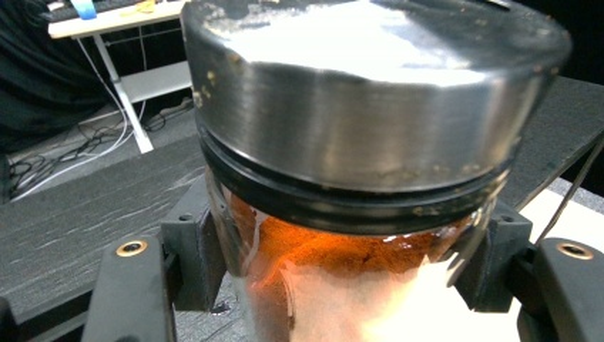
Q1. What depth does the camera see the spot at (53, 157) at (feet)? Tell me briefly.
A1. Somewhere near 5.5 ft.

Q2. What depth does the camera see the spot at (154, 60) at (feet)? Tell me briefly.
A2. Somewhere near 5.7 ft.

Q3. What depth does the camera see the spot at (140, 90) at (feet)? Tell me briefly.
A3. Somewhere near 5.5 ft.

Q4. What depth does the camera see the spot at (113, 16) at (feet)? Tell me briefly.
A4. Somewhere near 4.5 ft.

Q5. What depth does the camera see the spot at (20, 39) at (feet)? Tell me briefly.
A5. Somewhere near 4.6 ft.

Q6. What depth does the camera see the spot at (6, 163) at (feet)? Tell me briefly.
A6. Somewhere near 5.2 ft.

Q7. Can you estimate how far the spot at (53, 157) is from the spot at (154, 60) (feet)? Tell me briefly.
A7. That's roughly 2.5 ft.

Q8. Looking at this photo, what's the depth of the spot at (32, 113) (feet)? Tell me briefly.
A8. It's about 5.1 ft away.

